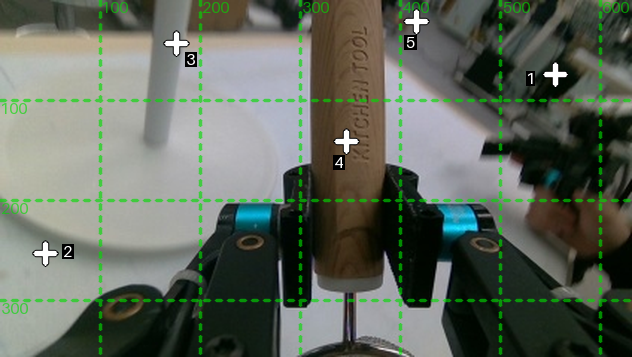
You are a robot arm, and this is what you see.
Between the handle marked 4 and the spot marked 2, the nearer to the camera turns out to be the handle marked 4.
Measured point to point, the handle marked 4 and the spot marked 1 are 11.9 feet apart.
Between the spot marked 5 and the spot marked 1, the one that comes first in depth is the spot marked 1.
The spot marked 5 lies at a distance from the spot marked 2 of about 15.2 feet.
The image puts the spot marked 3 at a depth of 0.7 feet.
